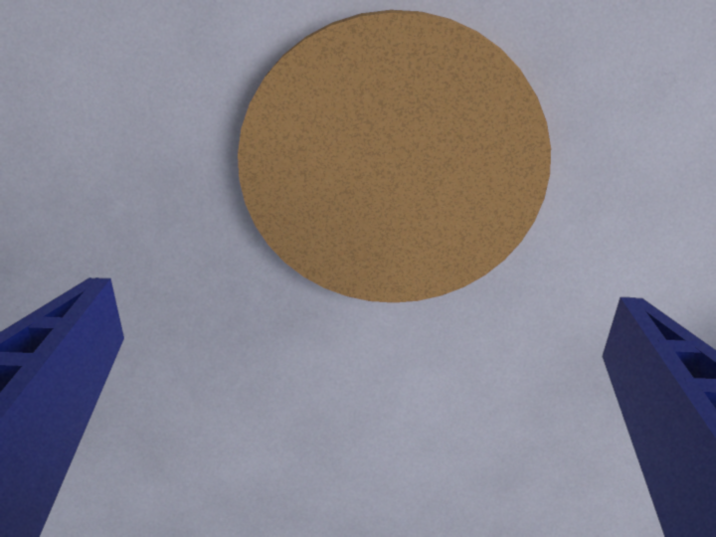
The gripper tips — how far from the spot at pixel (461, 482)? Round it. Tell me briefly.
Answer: approx 6 in
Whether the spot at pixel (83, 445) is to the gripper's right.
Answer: no
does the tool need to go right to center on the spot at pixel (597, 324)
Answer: yes
